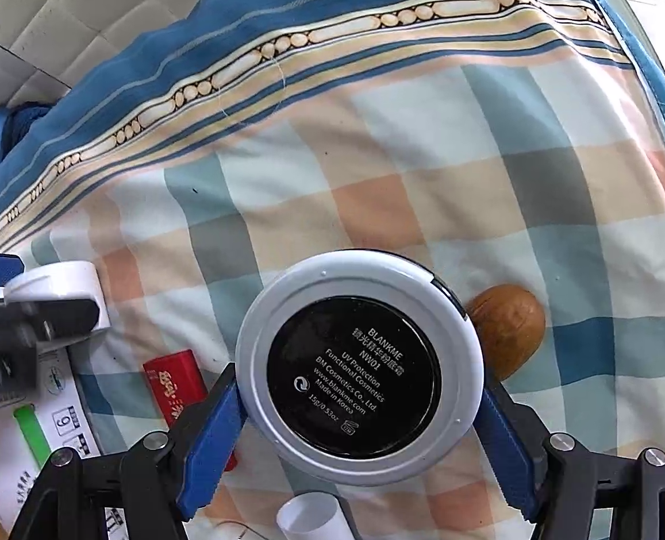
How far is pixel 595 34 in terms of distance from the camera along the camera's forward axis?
9.4cm

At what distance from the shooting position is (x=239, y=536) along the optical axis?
15.7 centimetres

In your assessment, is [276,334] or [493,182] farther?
[493,182]

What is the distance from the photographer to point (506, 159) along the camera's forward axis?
11.1cm

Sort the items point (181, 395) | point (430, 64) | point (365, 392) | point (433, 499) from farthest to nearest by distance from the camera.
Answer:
point (181, 395)
point (433, 499)
point (430, 64)
point (365, 392)

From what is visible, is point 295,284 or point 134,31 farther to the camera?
point 134,31

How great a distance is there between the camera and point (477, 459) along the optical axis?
0.436 ft

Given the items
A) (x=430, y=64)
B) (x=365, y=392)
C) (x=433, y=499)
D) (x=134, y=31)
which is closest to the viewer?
(x=365, y=392)

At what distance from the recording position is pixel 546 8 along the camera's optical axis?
9.7 centimetres

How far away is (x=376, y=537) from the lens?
0.474 feet

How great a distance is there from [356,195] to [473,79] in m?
0.064

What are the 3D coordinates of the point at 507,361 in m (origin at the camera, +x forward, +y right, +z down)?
(0.110, 0.061, 0.032)

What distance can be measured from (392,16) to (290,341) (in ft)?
0.416

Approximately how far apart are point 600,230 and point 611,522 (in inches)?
6.53

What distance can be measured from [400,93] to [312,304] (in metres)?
0.084

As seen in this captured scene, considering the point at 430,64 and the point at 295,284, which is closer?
the point at 295,284

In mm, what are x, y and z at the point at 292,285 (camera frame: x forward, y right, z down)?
(91, -10, 4)

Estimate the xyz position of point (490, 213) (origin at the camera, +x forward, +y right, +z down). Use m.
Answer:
(0.119, 0.057, -0.021)

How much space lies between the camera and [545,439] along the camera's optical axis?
65 mm

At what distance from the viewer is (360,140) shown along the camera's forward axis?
0.419 feet

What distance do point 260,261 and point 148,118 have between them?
99 millimetres

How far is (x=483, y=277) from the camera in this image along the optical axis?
0.411ft
